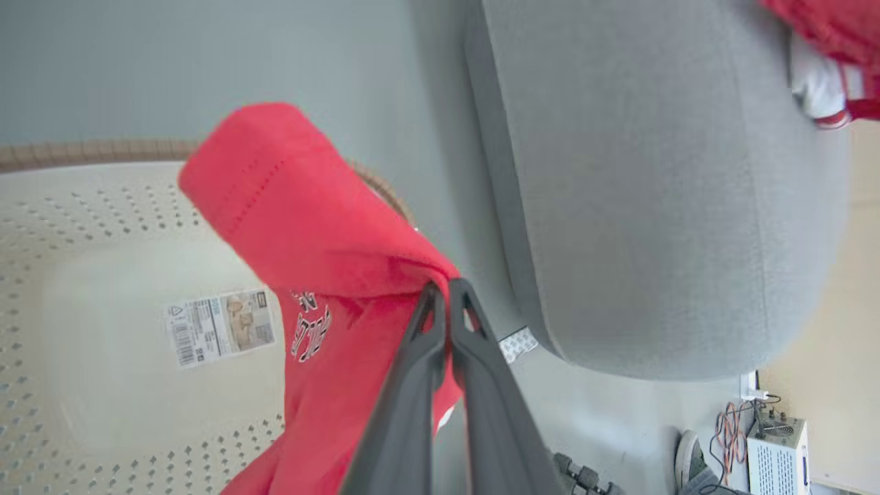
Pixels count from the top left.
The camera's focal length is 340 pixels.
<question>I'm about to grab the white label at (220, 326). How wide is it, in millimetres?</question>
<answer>~58 millimetres</answer>
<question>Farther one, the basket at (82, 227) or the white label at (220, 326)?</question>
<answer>The white label</answer>
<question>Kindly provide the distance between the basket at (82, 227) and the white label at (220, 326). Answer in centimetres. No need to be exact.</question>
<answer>~13 centimetres</answer>
